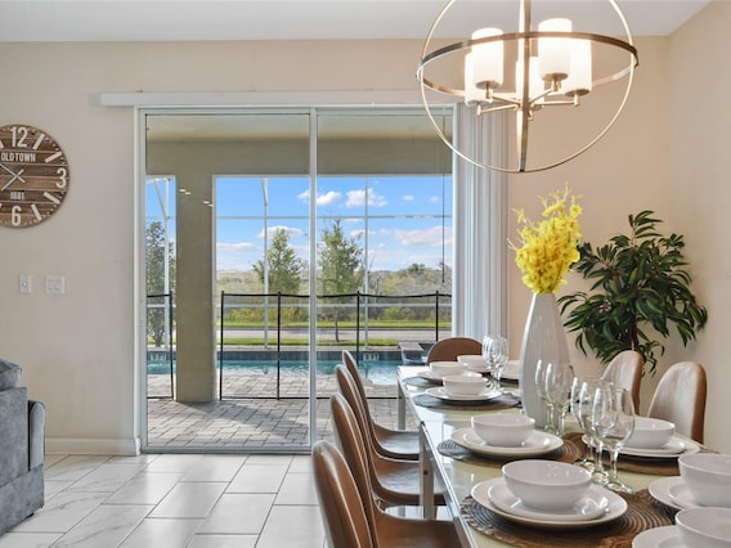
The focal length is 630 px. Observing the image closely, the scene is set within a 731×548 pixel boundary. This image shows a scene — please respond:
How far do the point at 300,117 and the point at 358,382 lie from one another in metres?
2.37

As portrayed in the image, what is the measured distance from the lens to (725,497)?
1226 millimetres

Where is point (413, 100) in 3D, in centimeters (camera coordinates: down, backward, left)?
(-118, -432, -33)

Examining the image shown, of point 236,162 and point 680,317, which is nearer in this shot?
point 680,317

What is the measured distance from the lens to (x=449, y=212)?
4.51m

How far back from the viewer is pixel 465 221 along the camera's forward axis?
4389 mm

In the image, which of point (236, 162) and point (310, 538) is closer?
point (310, 538)

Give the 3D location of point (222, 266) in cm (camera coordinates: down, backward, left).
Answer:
(-5, -454, 103)

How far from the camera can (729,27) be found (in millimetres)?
3548

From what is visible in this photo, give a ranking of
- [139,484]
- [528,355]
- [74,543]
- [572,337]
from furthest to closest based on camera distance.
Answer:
[572,337], [139,484], [74,543], [528,355]

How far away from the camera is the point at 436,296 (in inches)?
179

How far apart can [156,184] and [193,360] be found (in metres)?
1.30

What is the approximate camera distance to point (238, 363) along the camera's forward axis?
180 inches

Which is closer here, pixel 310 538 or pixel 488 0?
pixel 310 538

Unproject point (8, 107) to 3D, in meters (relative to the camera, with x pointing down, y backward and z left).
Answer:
(-1.17, -4.38, 2.51)

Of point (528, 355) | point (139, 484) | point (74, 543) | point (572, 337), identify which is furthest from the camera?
point (572, 337)

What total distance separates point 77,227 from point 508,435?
367 cm

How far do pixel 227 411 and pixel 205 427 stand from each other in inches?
7.5

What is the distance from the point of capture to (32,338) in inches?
173

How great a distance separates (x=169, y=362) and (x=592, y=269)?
9.91 ft

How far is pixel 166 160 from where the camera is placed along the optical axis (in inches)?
177

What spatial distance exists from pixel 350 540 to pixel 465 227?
3480 mm

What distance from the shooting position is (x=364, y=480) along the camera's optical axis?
165cm
